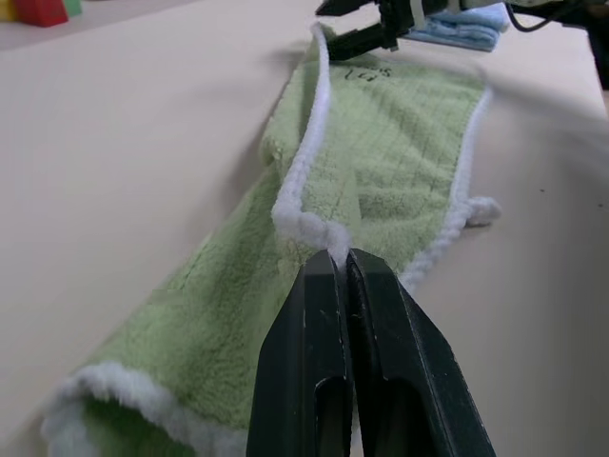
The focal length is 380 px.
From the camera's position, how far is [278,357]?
0.063 meters

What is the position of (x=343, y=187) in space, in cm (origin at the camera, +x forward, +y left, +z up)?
(15.5, -1.7, 1.8)

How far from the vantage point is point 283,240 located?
0.111 metres

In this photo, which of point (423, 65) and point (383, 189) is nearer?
point (383, 189)

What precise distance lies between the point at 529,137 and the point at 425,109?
0.088 metres

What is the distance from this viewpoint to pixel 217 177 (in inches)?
9.03

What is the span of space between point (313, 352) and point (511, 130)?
1.046 feet

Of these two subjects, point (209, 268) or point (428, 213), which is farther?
point (428, 213)

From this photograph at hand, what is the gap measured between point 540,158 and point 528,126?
5.7 cm

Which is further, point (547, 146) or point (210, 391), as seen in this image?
point (547, 146)

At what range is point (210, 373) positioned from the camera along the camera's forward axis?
4.46 inches

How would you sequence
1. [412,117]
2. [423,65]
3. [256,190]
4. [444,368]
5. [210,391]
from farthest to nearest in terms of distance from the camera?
1. [423,65]
2. [412,117]
3. [256,190]
4. [210,391]
5. [444,368]

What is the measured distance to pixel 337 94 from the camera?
31.5 centimetres

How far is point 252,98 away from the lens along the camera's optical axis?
0.318 metres

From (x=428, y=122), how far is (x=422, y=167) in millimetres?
64

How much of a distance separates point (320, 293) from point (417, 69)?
1.223ft

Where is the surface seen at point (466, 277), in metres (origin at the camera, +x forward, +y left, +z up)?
(0.179, -0.078, -0.023)

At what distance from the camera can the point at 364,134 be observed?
262 mm

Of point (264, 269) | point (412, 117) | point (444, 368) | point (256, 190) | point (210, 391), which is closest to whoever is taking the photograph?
point (444, 368)

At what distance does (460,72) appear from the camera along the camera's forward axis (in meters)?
0.402

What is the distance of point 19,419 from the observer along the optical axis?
11.5cm

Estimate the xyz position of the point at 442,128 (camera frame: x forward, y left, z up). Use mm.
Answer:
(284, -106, 78)
